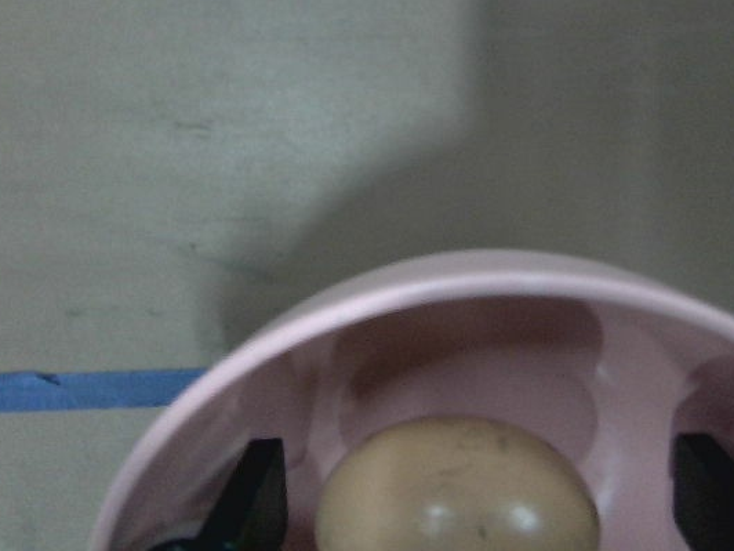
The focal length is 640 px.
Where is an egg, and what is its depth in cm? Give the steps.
Position in the image: (455, 482)
Edge pixels: (326, 483), (582, 483)
Apparent size = 582 - 326 = 256 px
Real size ≈ 5.2 cm
Depth = focal length × real size / apparent size = 640 × 5.2 / 256 = 13.0 cm
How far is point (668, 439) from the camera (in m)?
0.150
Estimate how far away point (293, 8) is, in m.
0.128
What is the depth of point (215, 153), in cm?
13.6
